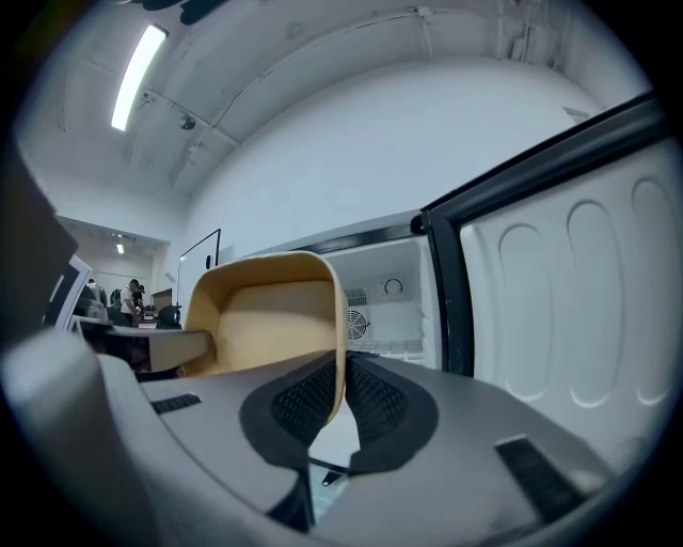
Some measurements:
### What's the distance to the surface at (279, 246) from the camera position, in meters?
Around 0.992 meters.

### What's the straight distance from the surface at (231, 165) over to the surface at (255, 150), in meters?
approx 0.502 meters

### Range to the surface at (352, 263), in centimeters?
About 30.7 centimeters from the camera.

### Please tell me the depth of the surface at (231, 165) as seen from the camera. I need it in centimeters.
154.1 centimeters from the camera.

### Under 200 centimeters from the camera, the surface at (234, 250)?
Yes

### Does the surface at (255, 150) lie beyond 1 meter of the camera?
Yes

